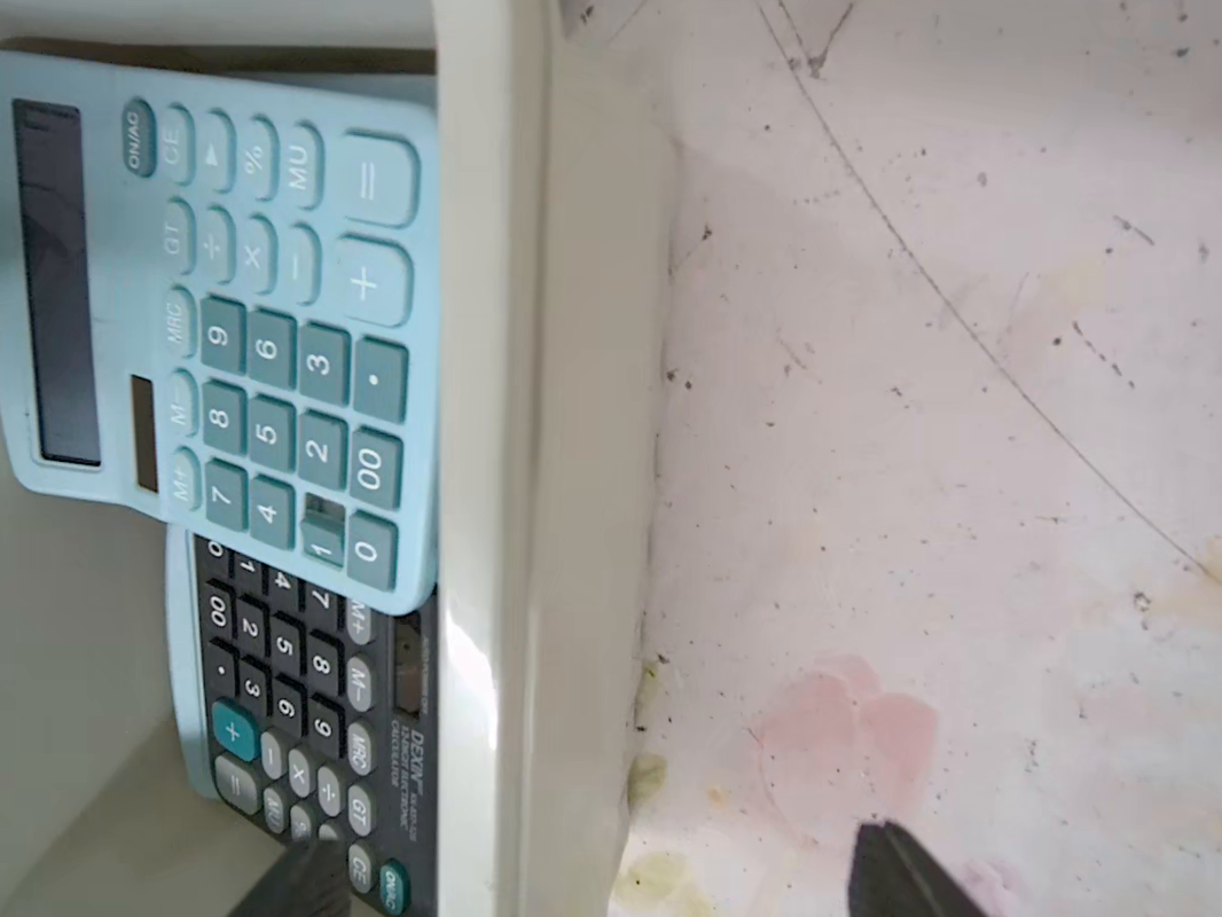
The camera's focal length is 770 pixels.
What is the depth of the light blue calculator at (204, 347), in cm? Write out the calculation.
Real size ~ 11.6 cm
Edge pixels: (200, 537), (211, 76)
Size in pixels = sqrt((211 - 200)**2 + (537 - 76)**2) = 461 px
Depth = focal length * real size / size in pixels = 770 * 11.6 / 461 = 19.4 cm
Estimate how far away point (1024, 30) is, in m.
0.193
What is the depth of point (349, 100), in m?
0.173
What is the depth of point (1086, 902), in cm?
23.0
